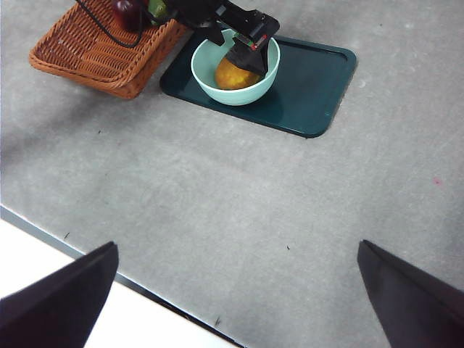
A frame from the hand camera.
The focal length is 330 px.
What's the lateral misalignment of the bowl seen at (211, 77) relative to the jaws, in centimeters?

3.8 cm to the left

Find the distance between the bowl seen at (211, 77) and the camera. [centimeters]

around 46.5 cm

